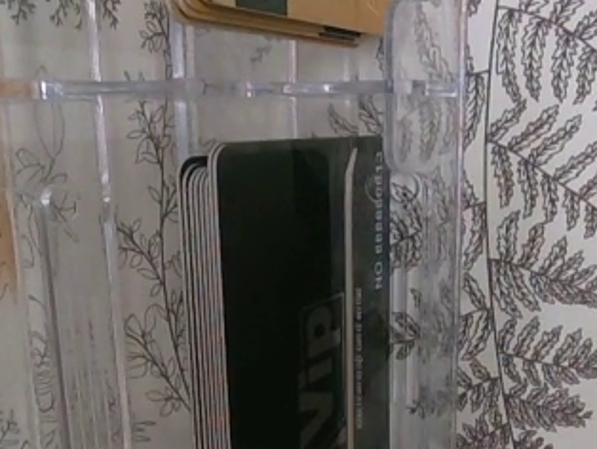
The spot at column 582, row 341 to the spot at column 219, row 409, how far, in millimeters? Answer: Around 75 millimeters.
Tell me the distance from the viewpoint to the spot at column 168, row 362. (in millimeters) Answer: Around 181 millimeters.
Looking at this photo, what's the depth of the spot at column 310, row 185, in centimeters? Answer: Around 12.3 centimeters.
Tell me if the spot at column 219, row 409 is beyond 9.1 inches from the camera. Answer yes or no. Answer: No.
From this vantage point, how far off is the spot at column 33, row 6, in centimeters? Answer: Around 18.2 centimeters.
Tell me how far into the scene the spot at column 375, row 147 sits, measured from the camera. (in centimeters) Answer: Around 14.5 centimeters.
